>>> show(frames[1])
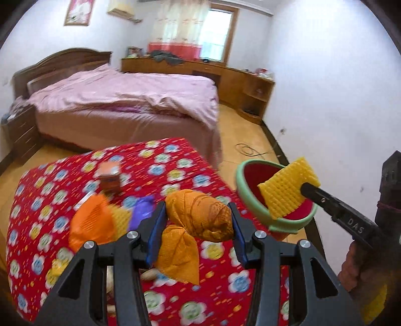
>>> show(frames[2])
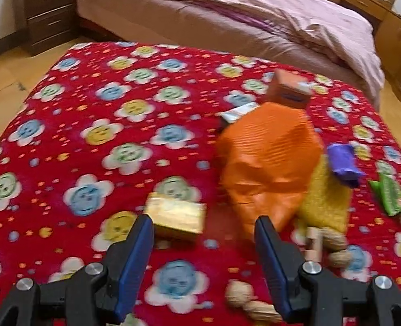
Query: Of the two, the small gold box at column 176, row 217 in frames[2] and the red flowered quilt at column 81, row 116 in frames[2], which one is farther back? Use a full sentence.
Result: Of the small gold box at column 176, row 217 in frames[2] and the red flowered quilt at column 81, row 116 in frames[2], the one with the larger depth is the red flowered quilt.
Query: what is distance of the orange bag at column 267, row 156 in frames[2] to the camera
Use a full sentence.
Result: The camera's distance to the orange bag at column 267, row 156 in frames[2] comes out to 192 millimetres.
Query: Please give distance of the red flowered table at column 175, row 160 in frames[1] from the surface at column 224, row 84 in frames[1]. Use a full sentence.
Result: As the crow flies, the red flowered table at column 175, row 160 in frames[1] to the surface at column 224, row 84 in frames[1] is 2900 millimetres.
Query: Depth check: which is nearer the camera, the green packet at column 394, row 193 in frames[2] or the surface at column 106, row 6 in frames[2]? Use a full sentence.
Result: Between the green packet at column 394, row 193 in frames[2] and the surface at column 106, row 6 in frames[2], the one that comes first in depth is the green packet at column 394, row 193 in frames[2].
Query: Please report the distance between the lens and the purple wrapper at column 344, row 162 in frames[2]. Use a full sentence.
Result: The purple wrapper at column 344, row 162 in frames[2] appears at a camera distance of 214 millimetres.
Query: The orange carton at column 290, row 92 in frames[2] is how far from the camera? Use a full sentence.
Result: The camera is separated from the orange carton at column 290, row 92 in frames[2] by 263 millimetres.
